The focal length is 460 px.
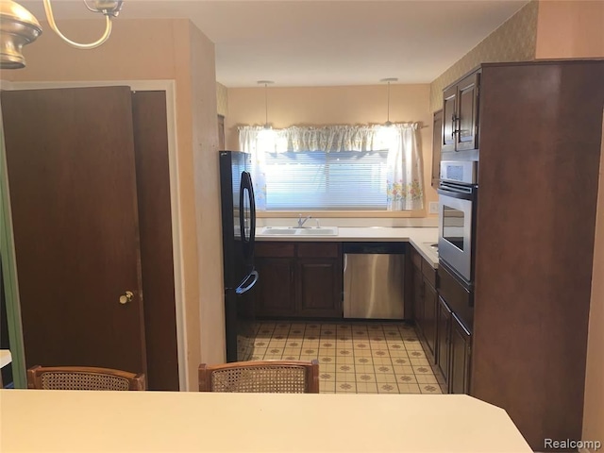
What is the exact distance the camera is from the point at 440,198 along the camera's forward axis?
2822 mm

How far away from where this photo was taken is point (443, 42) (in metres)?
2.97

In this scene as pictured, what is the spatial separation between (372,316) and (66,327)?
8.75 ft

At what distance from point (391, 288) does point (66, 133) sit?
296 centimetres

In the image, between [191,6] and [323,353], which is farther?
[323,353]

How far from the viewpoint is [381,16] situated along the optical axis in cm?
242

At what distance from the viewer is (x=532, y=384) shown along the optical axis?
89.7 inches

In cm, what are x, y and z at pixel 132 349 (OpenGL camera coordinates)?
(-92, -67, -248)

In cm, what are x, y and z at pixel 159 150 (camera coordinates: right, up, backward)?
(-77, 41, -247)

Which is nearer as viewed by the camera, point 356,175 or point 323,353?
point 323,353

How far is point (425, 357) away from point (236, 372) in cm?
251

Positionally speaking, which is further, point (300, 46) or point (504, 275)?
point (300, 46)

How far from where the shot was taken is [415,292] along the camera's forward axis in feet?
13.1

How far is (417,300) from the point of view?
3.91 m

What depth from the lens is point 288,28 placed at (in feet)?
8.59

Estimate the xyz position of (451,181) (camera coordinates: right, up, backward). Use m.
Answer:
(0.83, 0.25, -2.55)

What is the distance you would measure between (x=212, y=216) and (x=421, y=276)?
1.76 meters

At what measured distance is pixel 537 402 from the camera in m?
2.29

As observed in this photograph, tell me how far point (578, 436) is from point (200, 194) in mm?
2348

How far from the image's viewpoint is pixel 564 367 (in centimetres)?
226

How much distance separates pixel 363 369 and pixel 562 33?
8.14ft

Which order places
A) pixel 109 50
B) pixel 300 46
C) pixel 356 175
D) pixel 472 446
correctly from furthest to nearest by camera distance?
pixel 356 175 > pixel 300 46 > pixel 109 50 > pixel 472 446

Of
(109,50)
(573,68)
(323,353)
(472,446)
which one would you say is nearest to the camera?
(472,446)
